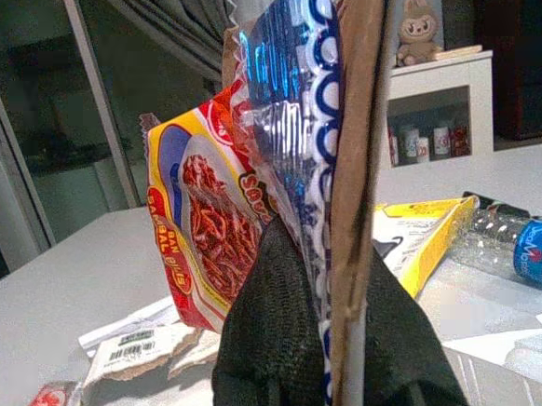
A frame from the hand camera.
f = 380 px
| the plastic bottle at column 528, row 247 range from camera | 29.0 cm. |
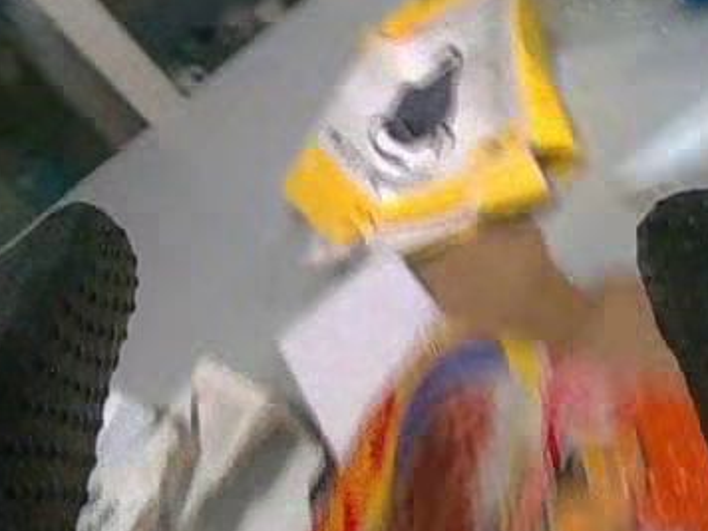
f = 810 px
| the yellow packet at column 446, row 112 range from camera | 35.3 cm. |
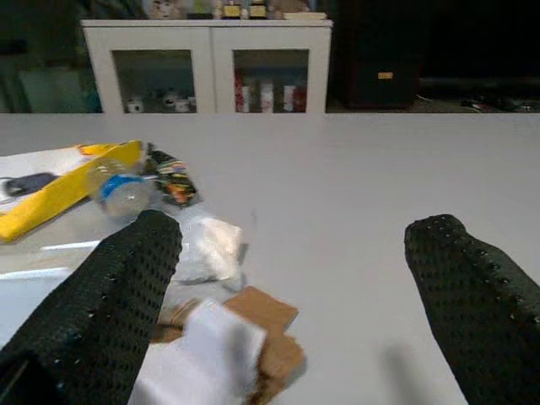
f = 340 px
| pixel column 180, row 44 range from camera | 101.6 cm. |
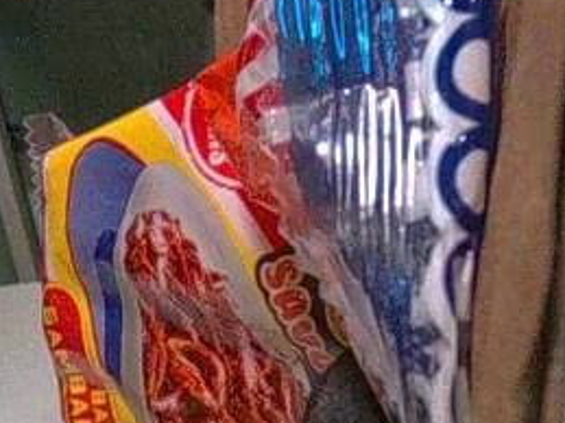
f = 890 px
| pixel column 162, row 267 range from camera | 13.4 cm. |
